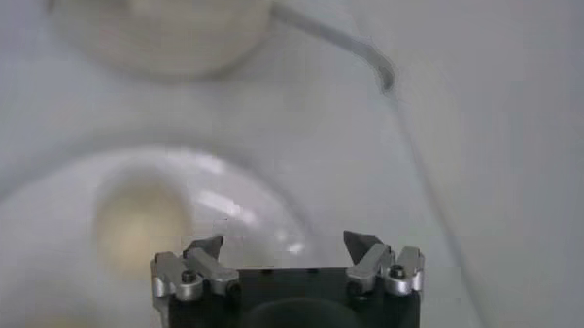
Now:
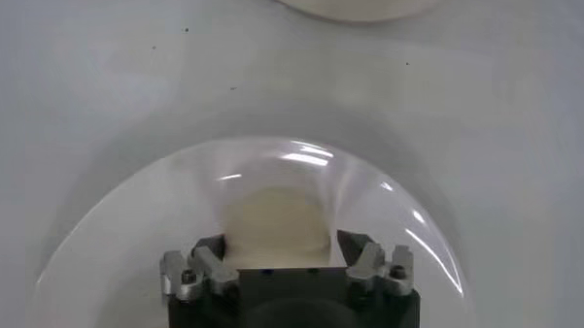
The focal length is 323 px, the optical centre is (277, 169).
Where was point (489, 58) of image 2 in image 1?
[289, 86]
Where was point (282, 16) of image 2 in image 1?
[136, 76]
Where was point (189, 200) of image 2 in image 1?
[72, 204]
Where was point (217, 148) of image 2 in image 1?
[91, 161]
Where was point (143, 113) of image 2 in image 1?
[26, 151]
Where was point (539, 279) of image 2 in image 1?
[361, 218]
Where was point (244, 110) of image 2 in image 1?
[114, 138]
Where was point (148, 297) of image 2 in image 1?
[39, 294]
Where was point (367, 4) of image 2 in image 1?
[197, 62]
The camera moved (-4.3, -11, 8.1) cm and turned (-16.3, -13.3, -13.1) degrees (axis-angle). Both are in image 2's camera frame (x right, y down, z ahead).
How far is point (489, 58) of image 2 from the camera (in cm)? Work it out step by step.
Match in image 1: (289, 86)
Lens distortion: small
Without the rotation = (289, 86) rotated by (16.3, 13.3, 13.1) degrees = (407, -14)
Shift in x = 407 - 489 = -82 px
Pixels from centre = 407 - 277 = 130 px
Depth = (focal length * move right - pixels from centre * move ahead) / shift = (323 * (-4.3) - 130 * 8.1) / (-82) = (-1388.9 - 1053) / (-82) = -2441.9 / (-82) = 29.8 cm
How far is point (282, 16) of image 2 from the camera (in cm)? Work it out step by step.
Match in image 1: (136, 76)
Lens distortion: small
Without the rotation = (136, 76) rotated by (16.3, 13.3, 13.1) degrees = (242, -49)
Shift in y = -49 - 16 = -65 px
Pixels from centre = -49 - 169 = -218 px
Depth = (focal length * move down - pixels from centre * move ahead) / shift = (323 * (-11) - (-218) * 8.1) / (-65) = (-3553 - (-1765.8)) / (-65) = -1787.2 / (-65) = 27.5 cm
